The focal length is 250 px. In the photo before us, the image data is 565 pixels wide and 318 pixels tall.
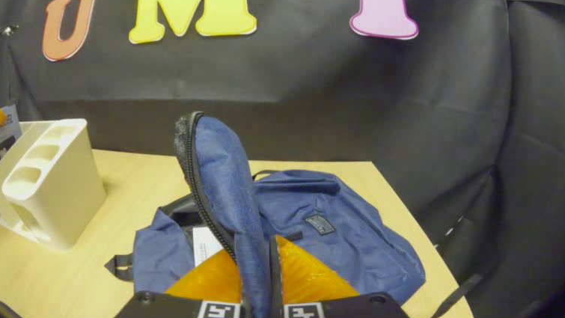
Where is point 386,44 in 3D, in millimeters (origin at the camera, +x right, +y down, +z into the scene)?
(240, -286, 462)

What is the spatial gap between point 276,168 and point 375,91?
32.1 cm

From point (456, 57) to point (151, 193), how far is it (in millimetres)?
810

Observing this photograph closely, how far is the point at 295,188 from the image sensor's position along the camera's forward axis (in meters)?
0.42

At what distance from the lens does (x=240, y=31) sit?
48.3 cm

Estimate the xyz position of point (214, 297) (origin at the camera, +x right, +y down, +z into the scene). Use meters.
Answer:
(-0.025, 0.062, 0.079)

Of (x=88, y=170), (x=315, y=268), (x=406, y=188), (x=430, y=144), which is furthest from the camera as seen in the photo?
(x=406, y=188)

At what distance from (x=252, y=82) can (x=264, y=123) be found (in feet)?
0.37

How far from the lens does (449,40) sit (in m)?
0.43

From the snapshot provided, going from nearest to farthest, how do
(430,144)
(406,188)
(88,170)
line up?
(88,170) < (430,144) < (406,188)

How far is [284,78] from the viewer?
523mm

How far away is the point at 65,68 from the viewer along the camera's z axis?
493 mm

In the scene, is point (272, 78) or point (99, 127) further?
point (99, 127)

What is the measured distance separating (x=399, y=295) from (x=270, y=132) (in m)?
0.48

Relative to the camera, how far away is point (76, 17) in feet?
1.44

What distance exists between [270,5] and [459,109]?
1.800 ft

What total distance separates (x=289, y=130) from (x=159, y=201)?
352mm

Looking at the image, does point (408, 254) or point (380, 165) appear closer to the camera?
point (408, 254)

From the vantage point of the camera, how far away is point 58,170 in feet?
0.86

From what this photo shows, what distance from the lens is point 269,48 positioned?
49.4 cm

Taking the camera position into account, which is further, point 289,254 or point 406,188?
point 406,188

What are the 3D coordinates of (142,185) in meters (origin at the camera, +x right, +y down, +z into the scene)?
(-0.315, 0.072, 0.492)

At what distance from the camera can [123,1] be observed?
43.8 cm
